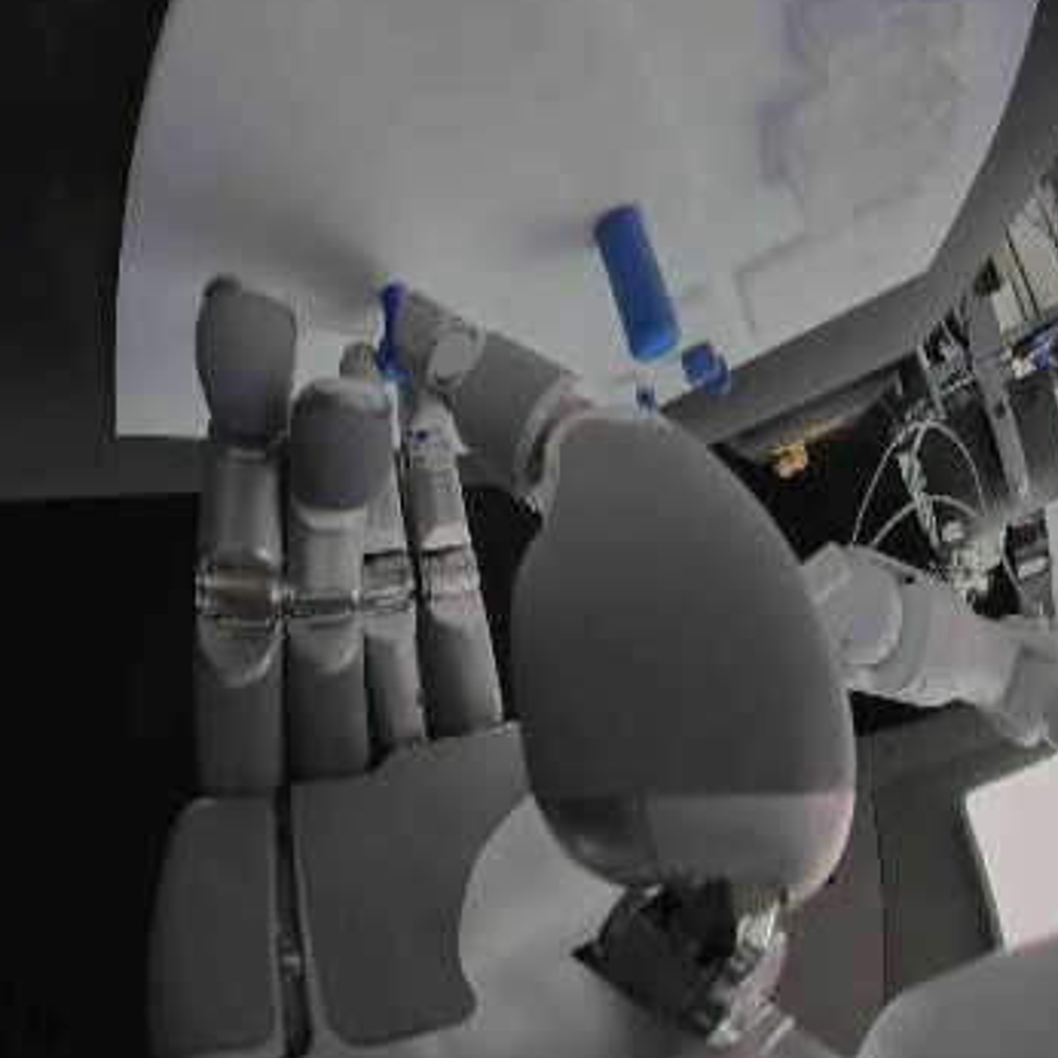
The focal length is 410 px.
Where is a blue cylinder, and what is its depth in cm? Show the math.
Position in the image: (649, 325)
Edges: (614, 208), (659, 354)
Apparent span = √((659 − 614)² + (354 − 208)²) = 153 px
Actual span ≈ 4.2 cm
Depth = focal length × actual span / apparent span = 410 × 4.2 / 153 = 11.3 cm
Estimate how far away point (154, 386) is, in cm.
13.3
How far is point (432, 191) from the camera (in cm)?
10.8
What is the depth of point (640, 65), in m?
0.082
